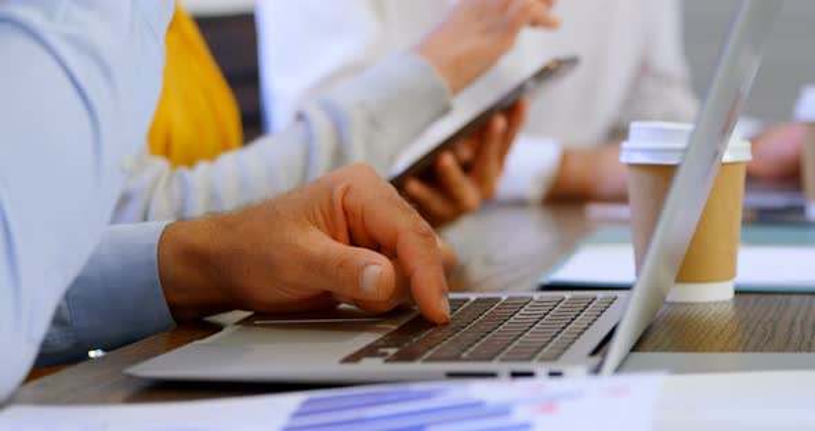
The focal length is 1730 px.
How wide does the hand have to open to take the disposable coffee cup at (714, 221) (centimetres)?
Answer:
8.0 centimetres
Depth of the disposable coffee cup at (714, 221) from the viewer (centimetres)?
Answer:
114.6 centimetres
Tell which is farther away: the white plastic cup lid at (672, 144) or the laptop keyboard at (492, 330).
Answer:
the white plastic cup lid
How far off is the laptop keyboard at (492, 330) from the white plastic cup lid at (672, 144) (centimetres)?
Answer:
23.2 centimetres
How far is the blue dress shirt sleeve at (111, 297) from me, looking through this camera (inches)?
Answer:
44.0 inches
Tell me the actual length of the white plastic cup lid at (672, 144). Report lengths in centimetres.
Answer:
8.5 centimetres
